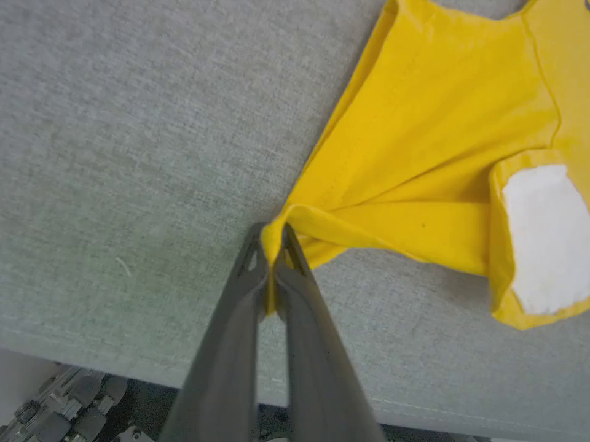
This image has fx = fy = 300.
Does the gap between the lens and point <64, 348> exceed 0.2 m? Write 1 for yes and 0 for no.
0
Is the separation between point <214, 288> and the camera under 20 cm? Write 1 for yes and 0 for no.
1
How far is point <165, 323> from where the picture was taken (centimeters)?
10.1 cm
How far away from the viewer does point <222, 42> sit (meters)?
0.091 m
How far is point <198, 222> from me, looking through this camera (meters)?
0.097 m
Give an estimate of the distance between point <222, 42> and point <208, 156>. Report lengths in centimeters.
3.7 cm
